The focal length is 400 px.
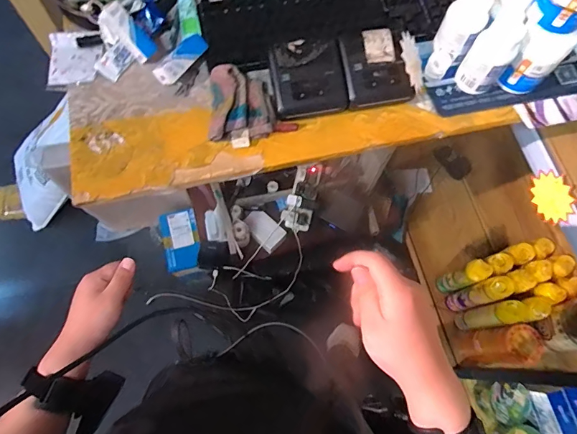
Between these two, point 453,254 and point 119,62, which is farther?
point 453,254

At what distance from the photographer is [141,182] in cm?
54.6

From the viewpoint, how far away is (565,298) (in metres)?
1.041

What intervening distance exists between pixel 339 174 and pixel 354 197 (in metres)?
0.089

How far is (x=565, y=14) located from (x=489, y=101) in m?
0.143

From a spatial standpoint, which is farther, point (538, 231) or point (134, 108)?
point (538, 231)

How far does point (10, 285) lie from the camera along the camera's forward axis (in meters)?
1.503

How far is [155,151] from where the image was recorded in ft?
1.839

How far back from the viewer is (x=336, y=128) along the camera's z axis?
579mm

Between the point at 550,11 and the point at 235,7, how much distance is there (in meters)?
0.430

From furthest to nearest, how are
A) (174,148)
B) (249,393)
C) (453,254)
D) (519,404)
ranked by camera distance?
1. (453,254)
2. (519,404)
3. (174,148)
4. (249,393)

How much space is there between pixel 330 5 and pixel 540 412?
119.5 cm

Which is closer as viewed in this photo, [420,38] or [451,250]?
[420,38]

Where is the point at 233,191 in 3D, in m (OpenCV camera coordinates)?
(-0.183, -0.085, 1.324)

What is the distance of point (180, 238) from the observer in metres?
1.384

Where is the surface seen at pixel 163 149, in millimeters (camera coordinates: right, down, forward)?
(-177, -95, 562)

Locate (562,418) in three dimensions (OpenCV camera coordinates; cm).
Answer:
(74.4, 54.7, 108.1)

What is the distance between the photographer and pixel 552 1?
0.480 metres

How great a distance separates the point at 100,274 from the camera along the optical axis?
494 millimetres

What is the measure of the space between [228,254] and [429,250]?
2.342 feet

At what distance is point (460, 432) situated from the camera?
1.092 ft

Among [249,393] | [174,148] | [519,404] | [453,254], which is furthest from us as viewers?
[453,254]

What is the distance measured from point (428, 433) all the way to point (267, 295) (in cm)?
107.7
